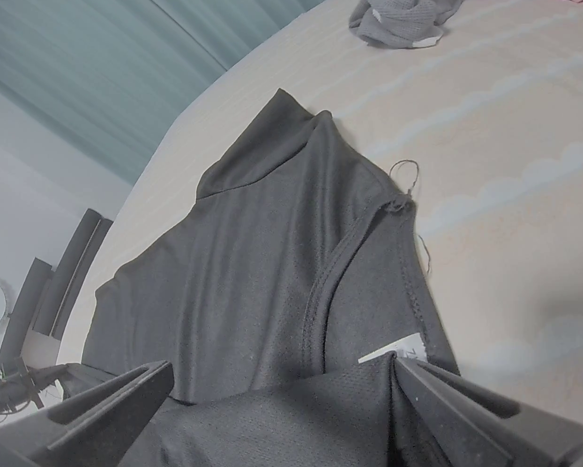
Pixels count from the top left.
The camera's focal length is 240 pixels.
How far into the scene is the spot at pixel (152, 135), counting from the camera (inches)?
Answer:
Roughly 69.2 in.
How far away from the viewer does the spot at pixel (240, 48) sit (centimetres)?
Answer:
Depth: 121.6 cm.
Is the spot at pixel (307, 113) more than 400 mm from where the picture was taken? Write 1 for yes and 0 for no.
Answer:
0
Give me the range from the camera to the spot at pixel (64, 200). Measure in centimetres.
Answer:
Roughly 165.3 cm from the viewpoint.
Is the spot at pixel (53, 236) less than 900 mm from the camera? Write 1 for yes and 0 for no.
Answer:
0
